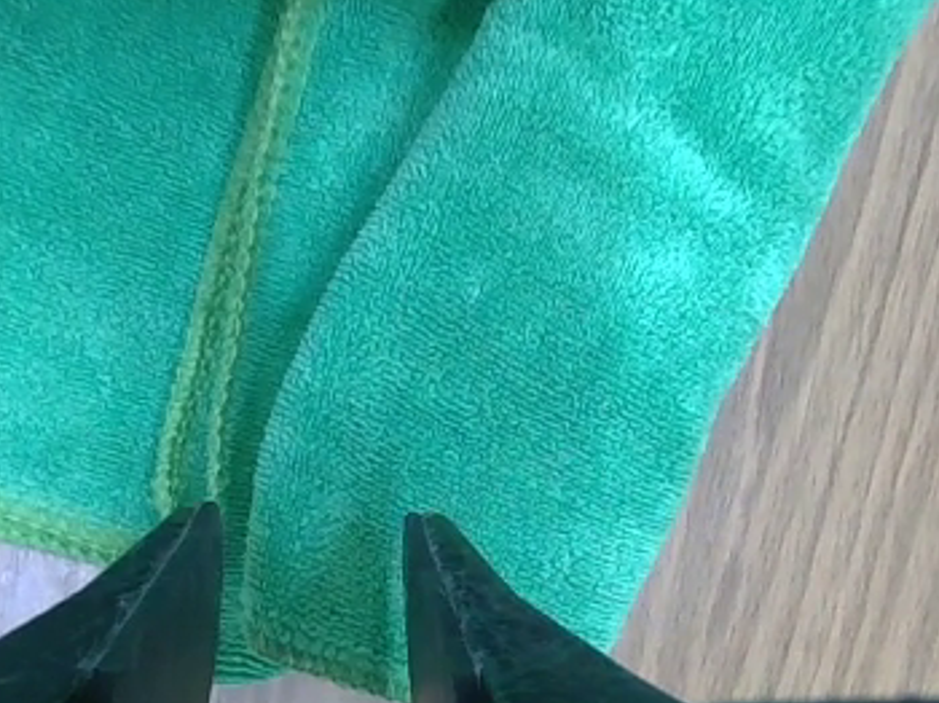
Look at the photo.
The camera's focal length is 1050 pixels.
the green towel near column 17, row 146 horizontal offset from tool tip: 5 centimeters to the left
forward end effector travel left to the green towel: 6 centimeters
